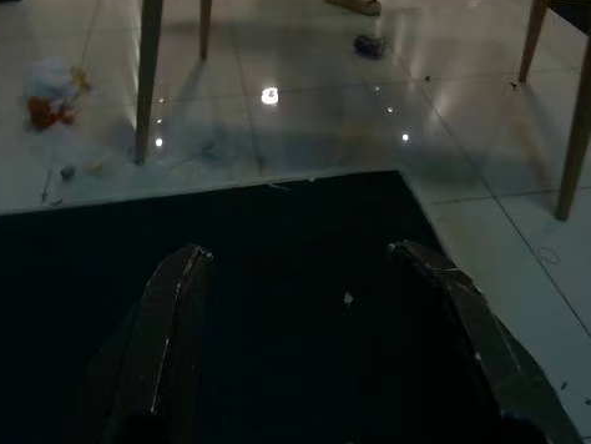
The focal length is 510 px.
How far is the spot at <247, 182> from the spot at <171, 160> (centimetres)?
22.8 centimetres
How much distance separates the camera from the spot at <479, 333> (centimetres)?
7.8 centimetres
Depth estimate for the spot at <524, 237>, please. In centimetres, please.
119.0 centimetres
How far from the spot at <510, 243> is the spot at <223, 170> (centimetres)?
71.0 centimetres
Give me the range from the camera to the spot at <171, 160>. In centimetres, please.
134.2 centimetres
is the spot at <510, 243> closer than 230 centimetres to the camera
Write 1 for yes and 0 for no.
1
